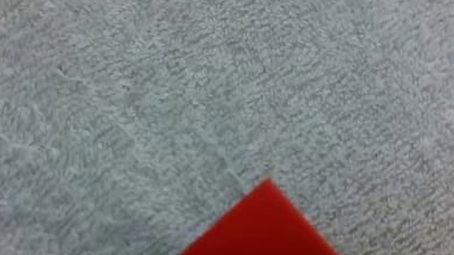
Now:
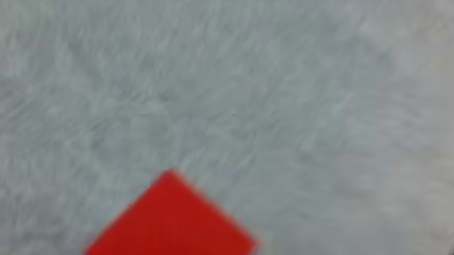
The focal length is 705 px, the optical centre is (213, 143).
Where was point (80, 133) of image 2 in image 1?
[111, 79]
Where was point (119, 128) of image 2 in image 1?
[166, 79]
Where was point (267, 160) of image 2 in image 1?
[366, 157]
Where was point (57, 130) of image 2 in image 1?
[79, 69]
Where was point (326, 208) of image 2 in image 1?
[441, 238]
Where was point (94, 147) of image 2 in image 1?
[128, 102]
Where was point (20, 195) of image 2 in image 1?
[13, 155]
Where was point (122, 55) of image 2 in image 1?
out of view
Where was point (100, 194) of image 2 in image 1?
[127, 171]
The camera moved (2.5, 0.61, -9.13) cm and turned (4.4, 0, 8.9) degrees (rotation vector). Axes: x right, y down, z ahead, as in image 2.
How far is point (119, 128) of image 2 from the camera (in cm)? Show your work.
In image 1: (166, 79)
Lens distortion: small
Without the rotation = (166, 79) rotated by (-4.4, 0, -8.9) degrees = (161, 141)
Disparity in x = 161 − 119 = 42 px
Pixels from centre = 161 − 213 = -52 px
Depth = (focal length × move right − pixels from centre × move ahead) ÷ disparity = (705 × 2.5 − (-52) × (-9.13)) ÷ 42 = (1762.5 − 474.76) ÷ 42 = 1287.74 ÷ 42 = 30.7 cm
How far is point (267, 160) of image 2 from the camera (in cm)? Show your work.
In image 1: (366, 157)
Lens distortion: small
Without the rotation = (366, 157) rotated by (-4.4, 0, -8.9) degrees = (371, 187)
Disparity in x = 371 − 267 = 104 px
Pixels from centre = 371 − 213 = 158 px
Depth = (focal length × move right − pixels from centre × move ahead) ÷ disparity = (705 × 2.5 − 158 × (-9.13)) ÷ 104 = (1762.5 − (-1442.54)) ÷ 104 = 3205.04 ÷ 104 = 30.8 cm
